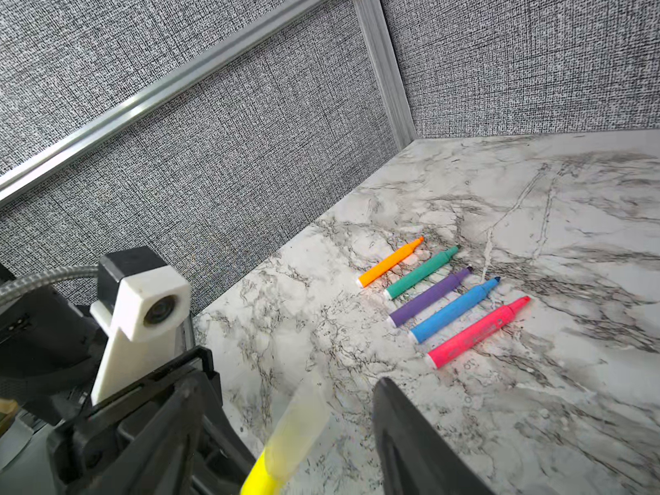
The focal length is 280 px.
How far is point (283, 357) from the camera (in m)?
0.397
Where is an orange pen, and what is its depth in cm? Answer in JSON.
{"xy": [408, 248], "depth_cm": 42.1}
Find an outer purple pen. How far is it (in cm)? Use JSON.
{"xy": [422, 301], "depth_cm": 33.9}
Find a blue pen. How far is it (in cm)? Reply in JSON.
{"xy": [477, 294], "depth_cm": 31.0}
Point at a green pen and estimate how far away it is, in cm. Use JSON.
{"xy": [441, 258], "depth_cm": 37.4}
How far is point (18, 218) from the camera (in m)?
0.507
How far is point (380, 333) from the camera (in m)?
0.348
